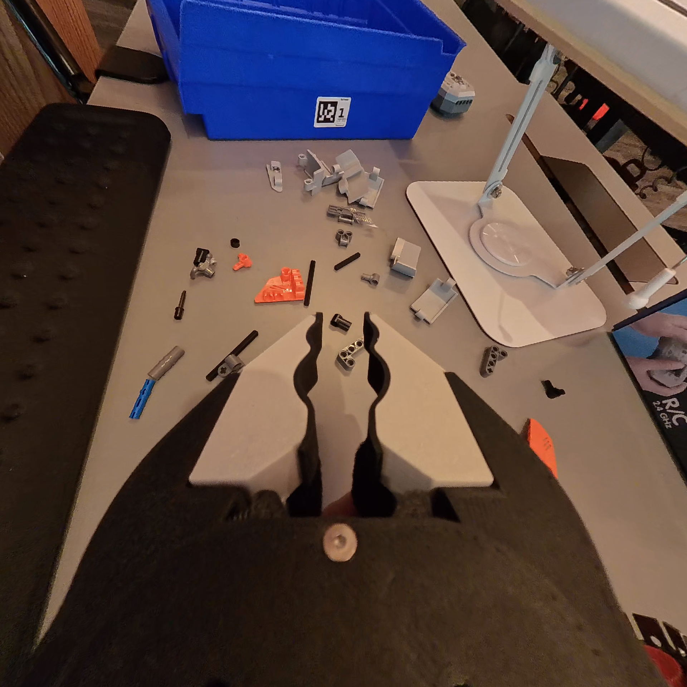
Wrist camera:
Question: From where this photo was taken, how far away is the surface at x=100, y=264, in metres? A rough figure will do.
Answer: About 0.19 metres.

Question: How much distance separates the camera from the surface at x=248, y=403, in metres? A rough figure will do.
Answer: About 0.08 metres from the camera.

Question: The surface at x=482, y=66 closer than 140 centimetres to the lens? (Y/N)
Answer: Y.

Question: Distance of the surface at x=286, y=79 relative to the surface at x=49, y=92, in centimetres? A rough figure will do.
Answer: Somewhere around 47 centimetres.

